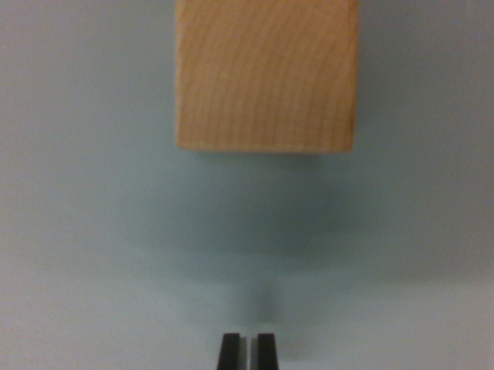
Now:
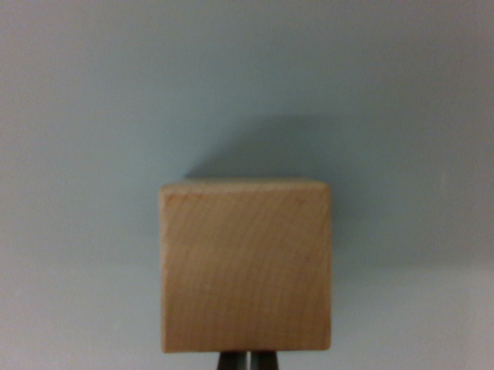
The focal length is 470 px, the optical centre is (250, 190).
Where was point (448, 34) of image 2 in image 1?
out of view
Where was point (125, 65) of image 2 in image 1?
out of view
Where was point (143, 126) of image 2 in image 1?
out of view
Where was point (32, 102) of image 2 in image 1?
out of view
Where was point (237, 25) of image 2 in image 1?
out of view
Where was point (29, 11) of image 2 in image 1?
out of view
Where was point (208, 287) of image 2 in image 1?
[226, 75]
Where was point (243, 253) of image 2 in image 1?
[263, 40]
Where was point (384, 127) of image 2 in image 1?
out of view
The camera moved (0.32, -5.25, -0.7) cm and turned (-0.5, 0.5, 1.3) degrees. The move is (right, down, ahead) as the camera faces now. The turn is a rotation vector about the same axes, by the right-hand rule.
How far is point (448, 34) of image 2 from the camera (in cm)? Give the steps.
In image 1: out of view, so can't triangulate
Estimated depth: about 15.9 cm
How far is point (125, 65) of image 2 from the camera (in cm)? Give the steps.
In image 1: out of view, so can't triangulate
Estimated depth: about 15.5 cm
